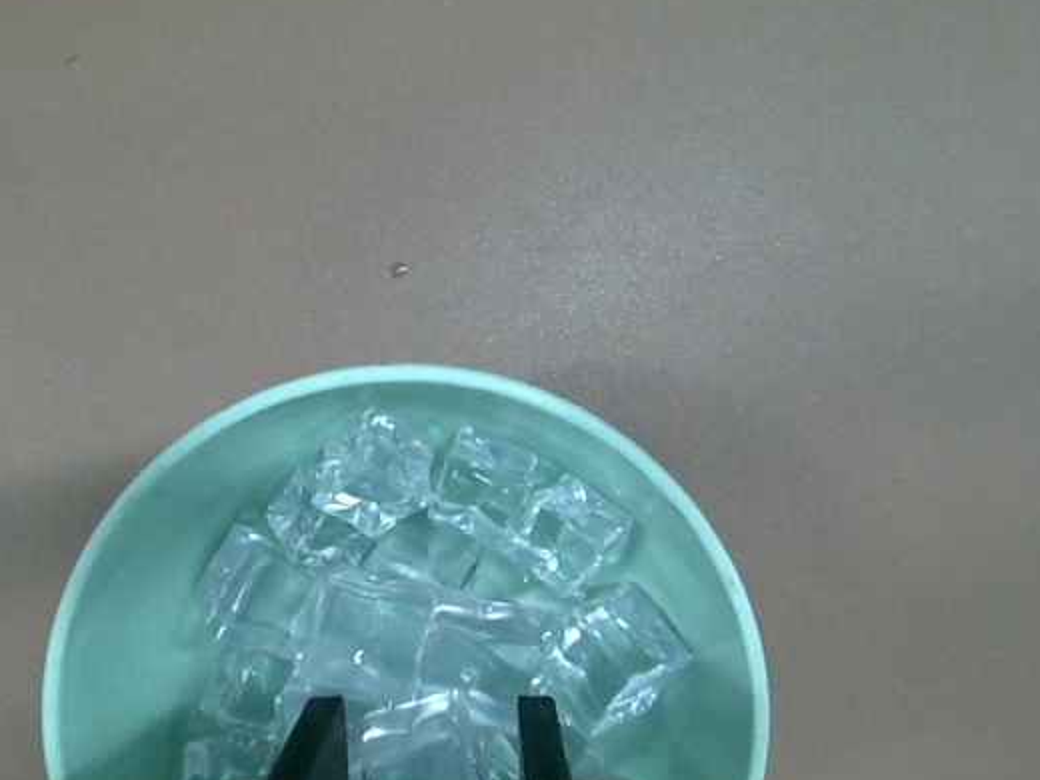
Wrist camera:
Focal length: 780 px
Q1. Please work out how wide the ice cube located at (x=571, y=529) is. (in m)
A1. About 0.022 m.

Q2. How distant is the bowl located at (x=127, y=665) from the ice cube located at (x=571, y=529)? (in m)
A2. About 0.097 m.

